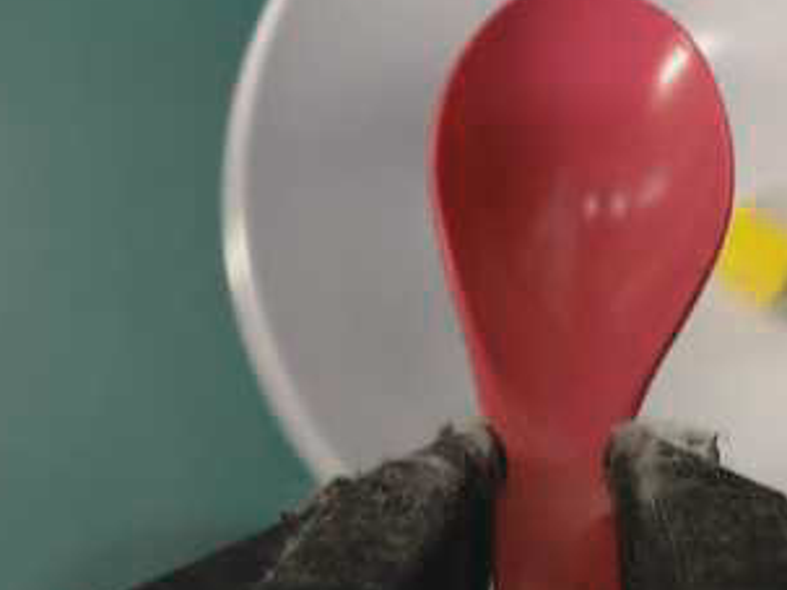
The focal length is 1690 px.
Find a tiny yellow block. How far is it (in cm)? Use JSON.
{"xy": [764, 256], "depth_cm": 29.4}
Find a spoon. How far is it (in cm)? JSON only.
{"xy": [570, 333], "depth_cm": 16.6}
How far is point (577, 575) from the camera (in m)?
0.139
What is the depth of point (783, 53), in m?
0.304
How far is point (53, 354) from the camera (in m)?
0.312
